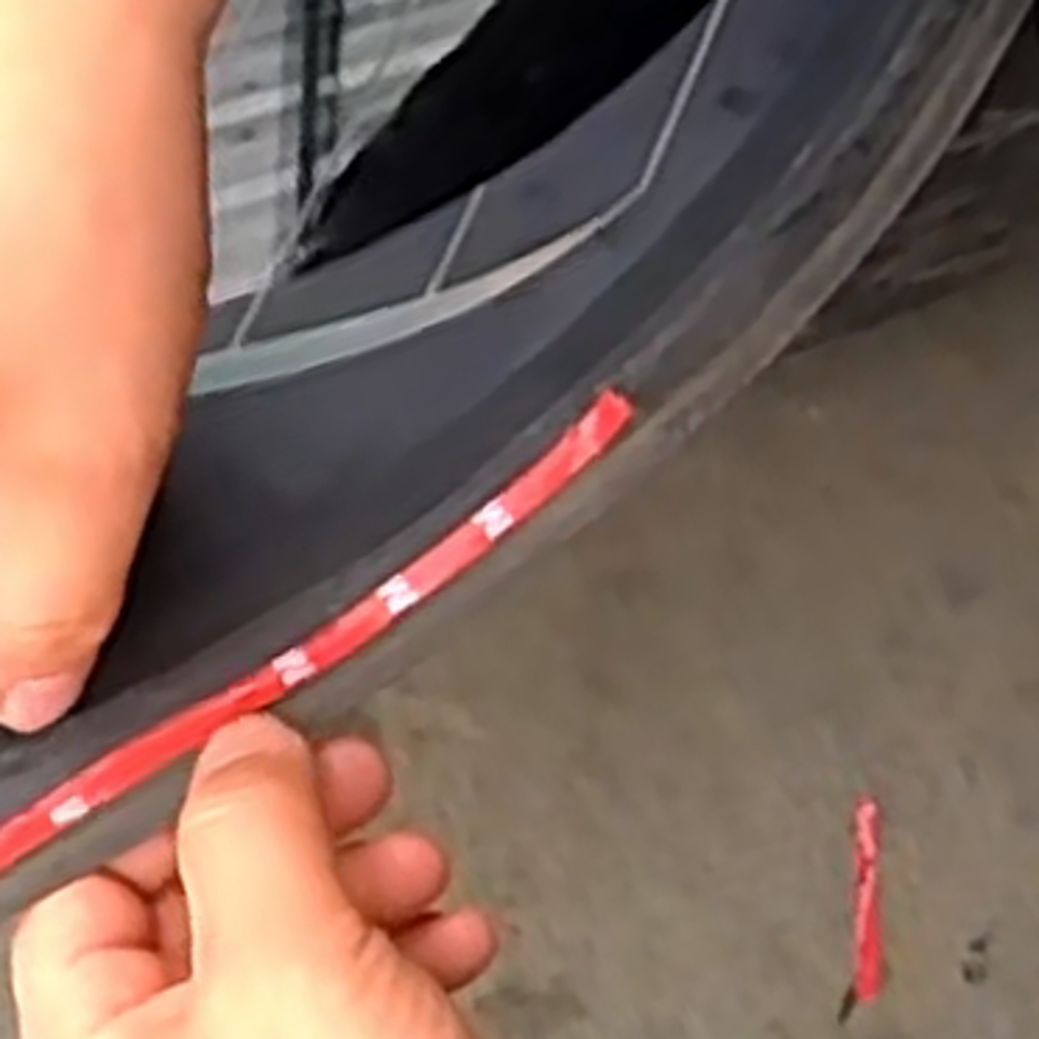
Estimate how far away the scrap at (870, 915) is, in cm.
56.9
